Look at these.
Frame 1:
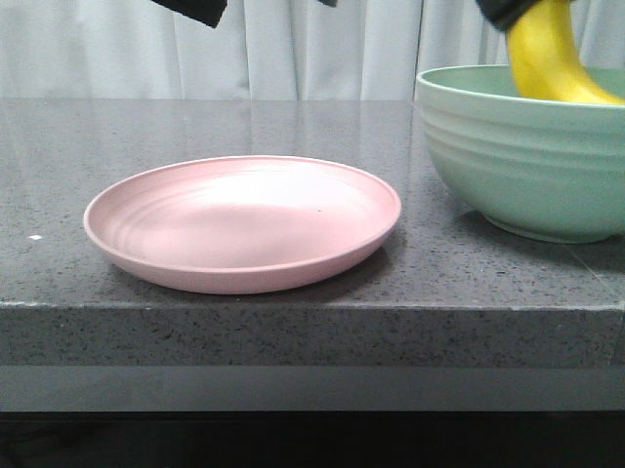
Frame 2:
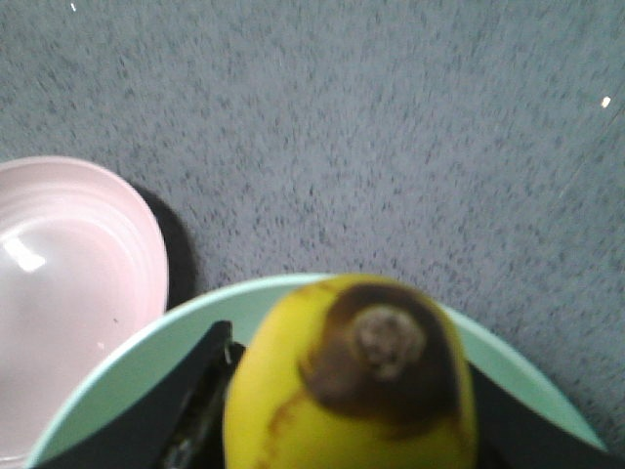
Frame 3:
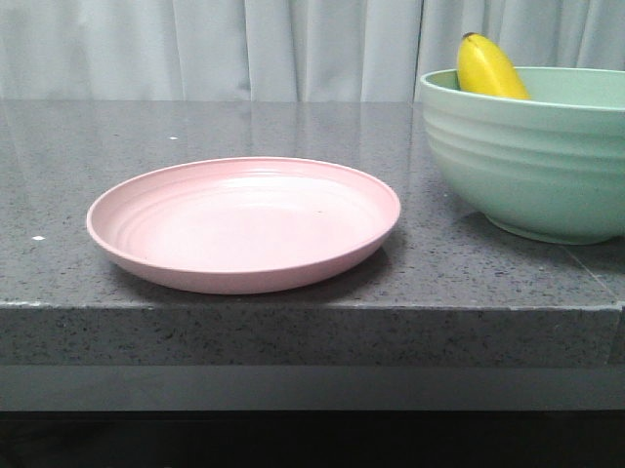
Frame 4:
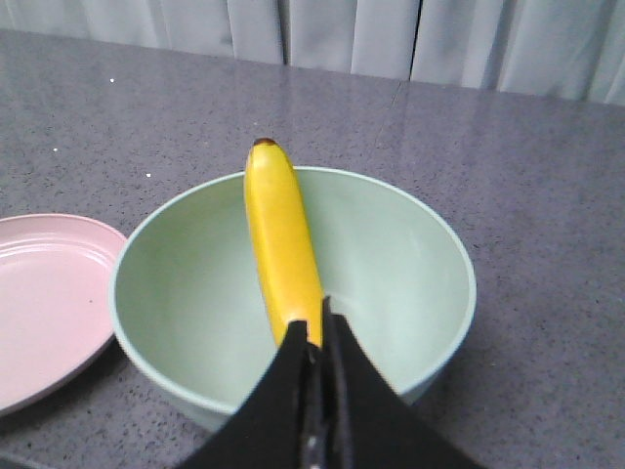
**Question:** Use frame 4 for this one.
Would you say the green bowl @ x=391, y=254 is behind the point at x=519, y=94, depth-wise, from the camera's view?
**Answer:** nope

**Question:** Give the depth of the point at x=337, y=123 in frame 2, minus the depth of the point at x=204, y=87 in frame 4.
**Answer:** -37.9 cm

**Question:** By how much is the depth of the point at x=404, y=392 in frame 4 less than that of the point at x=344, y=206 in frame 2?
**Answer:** 8.9 cm

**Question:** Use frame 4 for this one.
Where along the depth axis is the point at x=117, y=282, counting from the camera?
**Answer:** 25.7 cm

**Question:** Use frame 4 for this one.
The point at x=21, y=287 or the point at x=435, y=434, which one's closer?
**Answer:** the point at x=435, y=434

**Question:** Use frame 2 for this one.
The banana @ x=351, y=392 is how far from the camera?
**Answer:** 6.0 cm

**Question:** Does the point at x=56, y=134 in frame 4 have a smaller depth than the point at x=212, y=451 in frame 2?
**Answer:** nope

